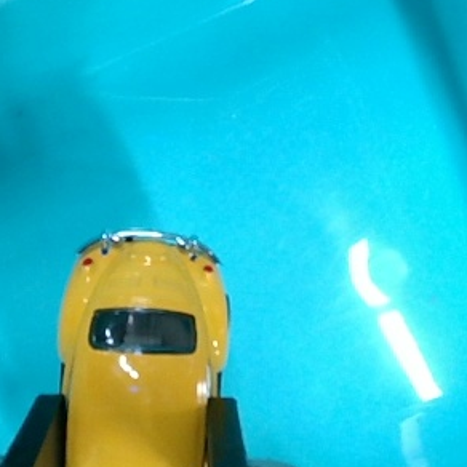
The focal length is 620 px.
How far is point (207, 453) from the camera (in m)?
0.147
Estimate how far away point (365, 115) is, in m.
0.225
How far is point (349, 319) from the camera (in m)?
0.236
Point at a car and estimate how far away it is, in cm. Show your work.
Position in the image: (146, 303)
Endpoints: (68, 408), (205, 416)
Size in pixels = sqrt((205 - 68)^2 + (416 - 408)^2) = 137 px
Physical size ≈ 3.4 cm
Depth = focal length * physical size / size in pixels = 620 * 3.4 / 137 = 15.4 cm
